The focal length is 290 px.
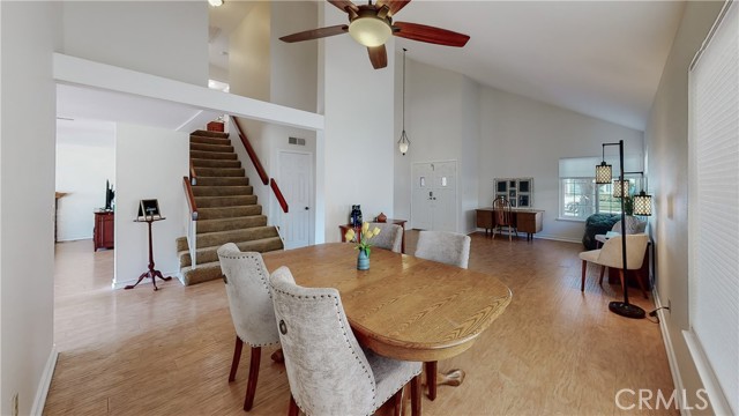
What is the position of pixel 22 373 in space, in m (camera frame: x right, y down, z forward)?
(-1.72, 0.82, 1.45)

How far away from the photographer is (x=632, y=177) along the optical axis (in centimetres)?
625

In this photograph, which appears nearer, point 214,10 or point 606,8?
point 606,8

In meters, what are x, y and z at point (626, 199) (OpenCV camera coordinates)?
(4.48, -0.15, 5.09)

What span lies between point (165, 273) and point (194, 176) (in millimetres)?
1517

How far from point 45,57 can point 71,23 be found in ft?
3.29

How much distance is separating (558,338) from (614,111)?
4519 millimetres

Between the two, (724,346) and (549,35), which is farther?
(549,35)

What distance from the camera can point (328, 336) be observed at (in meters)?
1.06

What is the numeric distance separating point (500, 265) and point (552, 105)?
181 inches

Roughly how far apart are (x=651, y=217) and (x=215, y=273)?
6248mm

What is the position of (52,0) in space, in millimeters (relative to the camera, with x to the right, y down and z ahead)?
(-2376, -1554, 2186)

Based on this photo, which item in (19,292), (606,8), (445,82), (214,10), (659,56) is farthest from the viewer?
(445,82)

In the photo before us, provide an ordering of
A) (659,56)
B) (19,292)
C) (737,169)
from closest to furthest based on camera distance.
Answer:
(737,169), (19,292), (659,56)

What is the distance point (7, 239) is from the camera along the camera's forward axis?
127cm

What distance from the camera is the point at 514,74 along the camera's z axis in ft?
16.3

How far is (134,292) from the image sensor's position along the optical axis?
367 cm

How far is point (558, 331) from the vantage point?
2627 mm

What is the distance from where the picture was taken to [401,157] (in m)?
8.54

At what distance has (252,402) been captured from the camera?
1.71 meters

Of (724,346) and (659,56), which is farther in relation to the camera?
(659,56)

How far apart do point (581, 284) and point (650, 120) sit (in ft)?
8.26

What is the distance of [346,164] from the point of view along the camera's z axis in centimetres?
448
